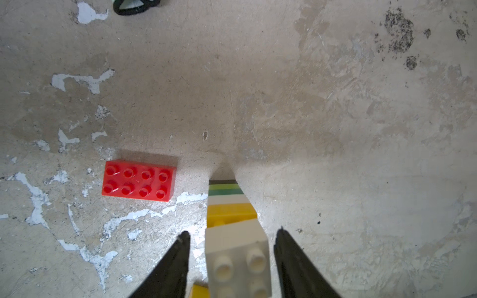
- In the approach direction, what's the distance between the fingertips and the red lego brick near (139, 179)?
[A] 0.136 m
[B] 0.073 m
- [B]
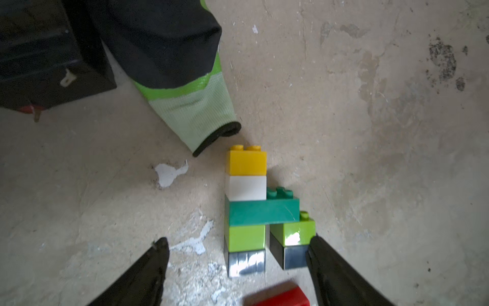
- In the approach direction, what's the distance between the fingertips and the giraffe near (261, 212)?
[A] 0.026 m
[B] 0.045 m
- [B]
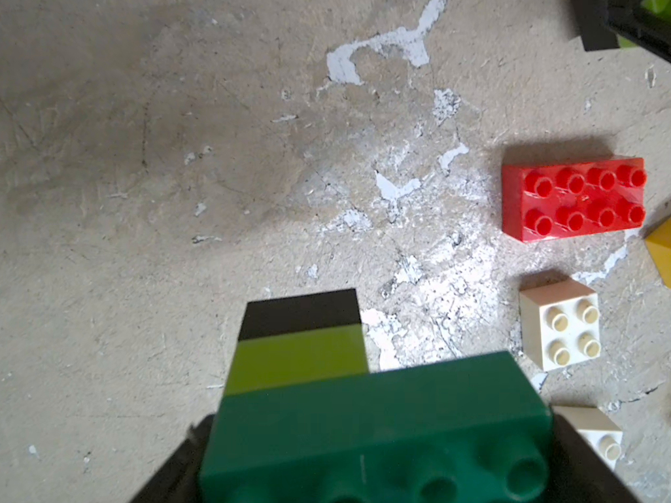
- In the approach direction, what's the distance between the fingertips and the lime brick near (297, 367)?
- 0.009 m
